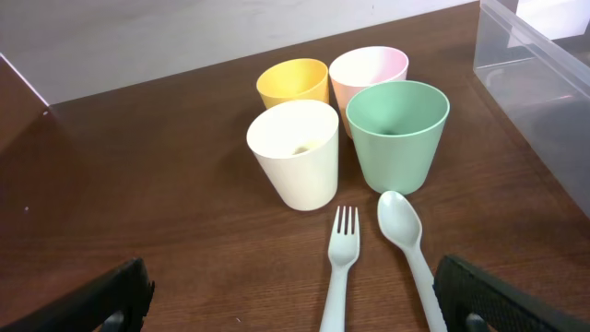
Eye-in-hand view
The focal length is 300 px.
Need the left-right offset of the container at column 531, row 69 wrt the fingertips.
1) 20.5cm to the left 2) 20.5cm to the right
2
In the wrist camera, up or down from the end effector centerline, how far is the container at column 531, row 69?
1) 3.5cm up 2) 3.5cm down
1
Check: the fork at column 345, row 238 lies to the left of the end effector?
1) Yes 2) No
2
What forward distance along the approach axis separates the fingertips from the container at column 531, row 69?
1) 9.7cm 2) 40.8cm 3) 19.9cm
3
